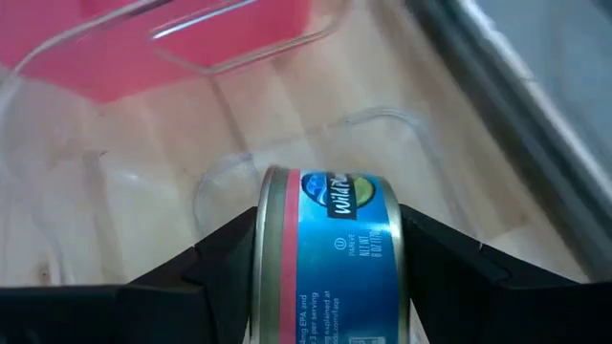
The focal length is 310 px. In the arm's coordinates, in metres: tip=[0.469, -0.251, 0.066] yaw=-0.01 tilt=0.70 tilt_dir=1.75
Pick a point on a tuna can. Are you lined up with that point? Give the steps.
Tuna can: at (325, 253)
Where the gripper would land if it went straight down: (334, 221)
Error right in the picture ~ -0.001 m
Error up in the picture ~ -0.013 m
Picture right, in the arm's axes = (cos(yaw), sin(yaw)) = (cos(-0.01), sin(-0.01)) = (1.000, -0.010)
Picture up, in the arm's axes = (-sin(yaw), cos(yaw)) = (0.010, 1.000)
Move = error right * picture right + error up * picture up = -0.001 * (1.000, -0.010) + (-0.013) * (0.010, 1.000) = (-0.001, -0.013) m
New position = tip + move = (0.469, -0.251) + (-0.001, -0.013) = (0.468, -0.264) m
Length of the move = sqrt((-0.001)**2 + (-0.013)**2) = 0.013 m
Lined up (within 0.02 m)? 0.013 < 0.02, so yes
